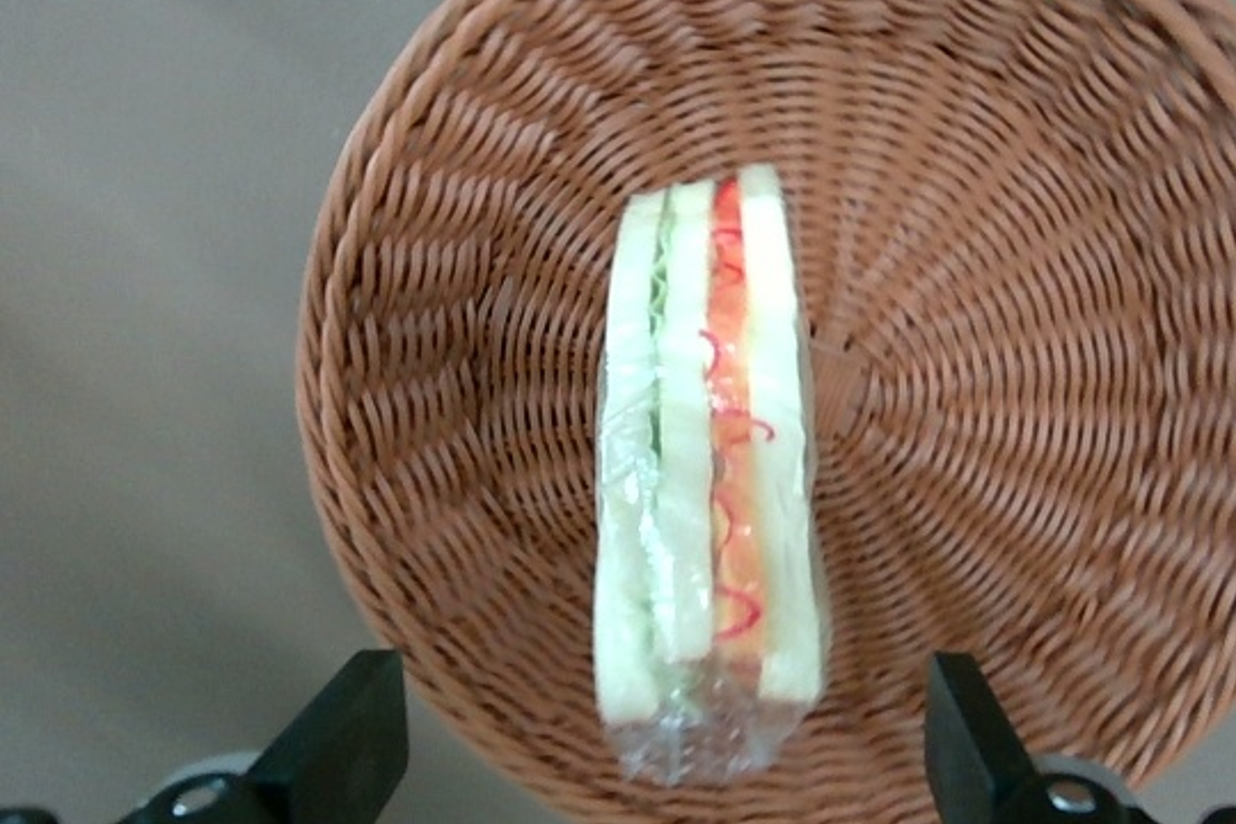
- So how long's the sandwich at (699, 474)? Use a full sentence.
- The length of the sandwich at (699, 474) is about 6.0 in.
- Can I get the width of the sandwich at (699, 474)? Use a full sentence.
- The width of the sandwich at (699, 474) is 2.0 in.
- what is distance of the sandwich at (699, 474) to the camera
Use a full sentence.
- Relative to the camera, the sandwich at (699, 474) sits at a depth of 7.9 in.
